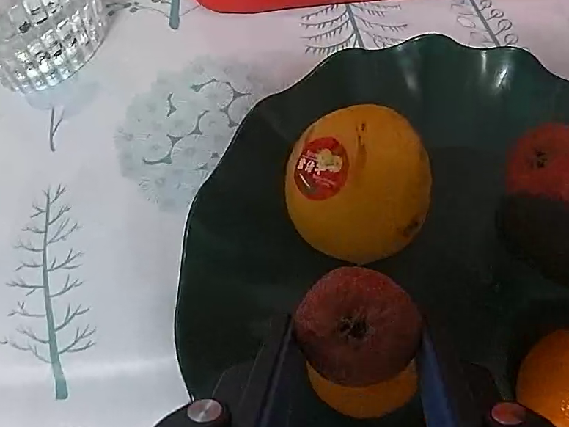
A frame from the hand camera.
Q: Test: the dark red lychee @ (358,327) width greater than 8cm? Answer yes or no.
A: No
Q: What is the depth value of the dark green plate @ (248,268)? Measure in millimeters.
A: 158mm
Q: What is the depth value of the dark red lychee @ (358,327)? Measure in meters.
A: 0.106m
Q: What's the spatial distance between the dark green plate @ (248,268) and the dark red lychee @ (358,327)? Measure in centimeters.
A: 6.5cm
